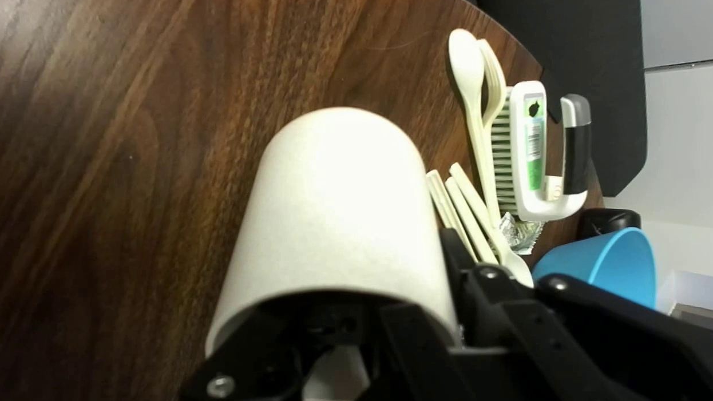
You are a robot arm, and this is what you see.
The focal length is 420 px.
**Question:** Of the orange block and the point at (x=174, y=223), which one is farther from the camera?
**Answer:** Not in this picture.

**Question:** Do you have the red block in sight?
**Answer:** Nope.

**Question:** What's the camera's distance to the point at (x=349, y=263)?
**Answer:** About 116 millimetres.

**Question:** How far into the scene is the brush, counting from the camera?
**Answer:** About 321 millimetres.

